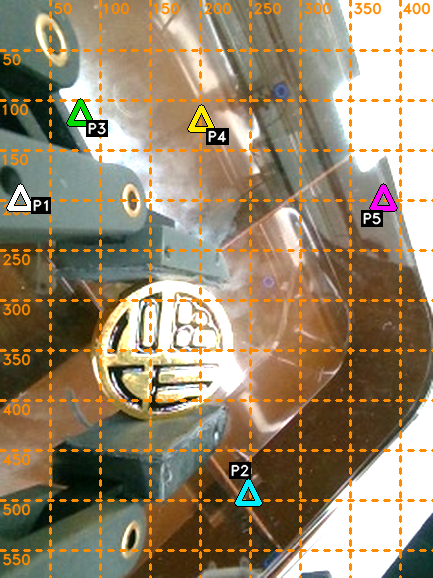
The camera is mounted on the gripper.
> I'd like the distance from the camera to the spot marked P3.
16.7 centimeters
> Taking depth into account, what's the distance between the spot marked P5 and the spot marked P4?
9.3 centimeters
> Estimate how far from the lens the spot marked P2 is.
19.9 centimeters
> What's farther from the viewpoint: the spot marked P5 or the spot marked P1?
the spot marked P5
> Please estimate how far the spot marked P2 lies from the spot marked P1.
19.6 centimeters
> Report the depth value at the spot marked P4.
19.2 centimeters
